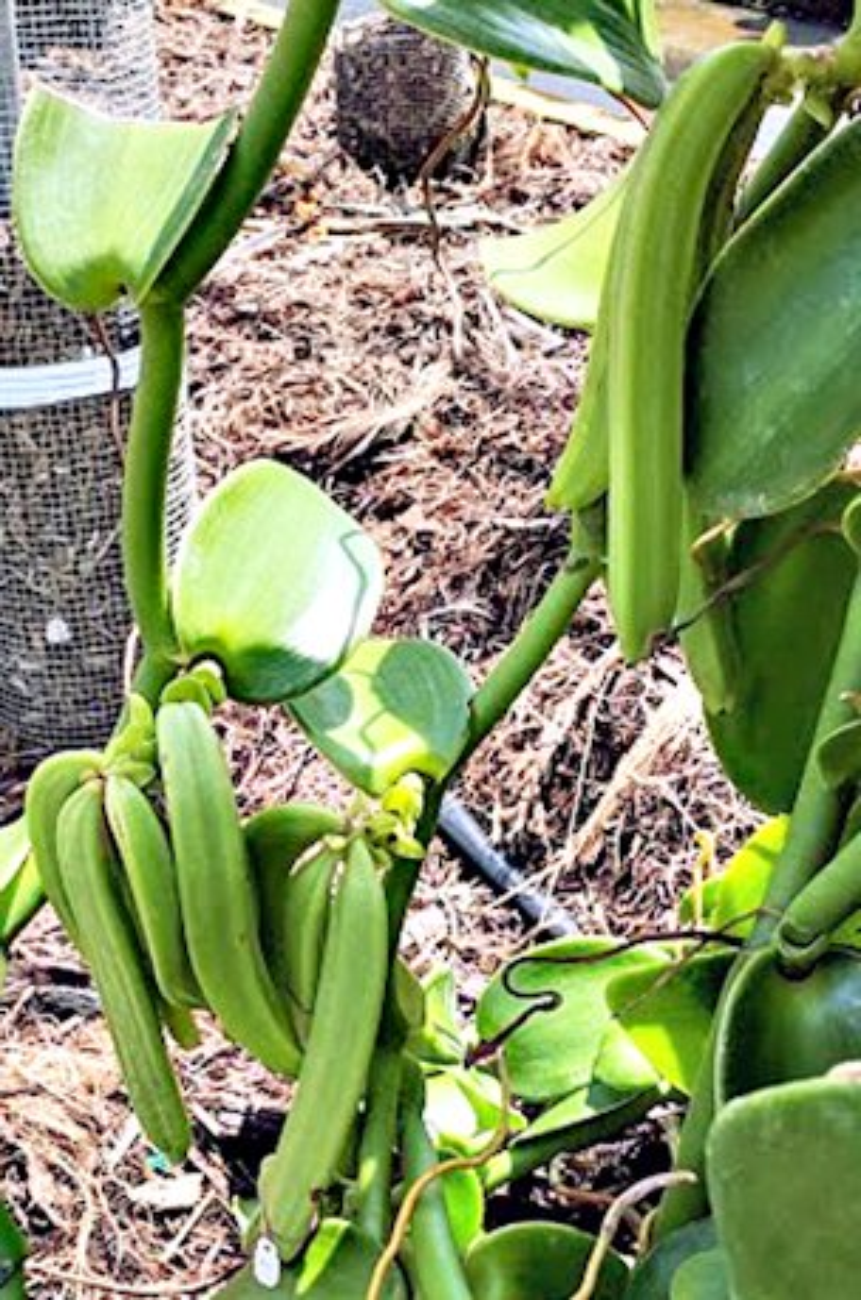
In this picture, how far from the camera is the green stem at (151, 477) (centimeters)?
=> 95.5 cm
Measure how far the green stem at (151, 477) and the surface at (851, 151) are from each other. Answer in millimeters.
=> 251 mm
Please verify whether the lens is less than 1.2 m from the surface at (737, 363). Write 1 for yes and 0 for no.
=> 1
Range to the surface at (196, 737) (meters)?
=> 0.927 m
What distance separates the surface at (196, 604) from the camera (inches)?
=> 39.3 in
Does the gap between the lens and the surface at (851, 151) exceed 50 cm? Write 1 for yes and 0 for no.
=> 1
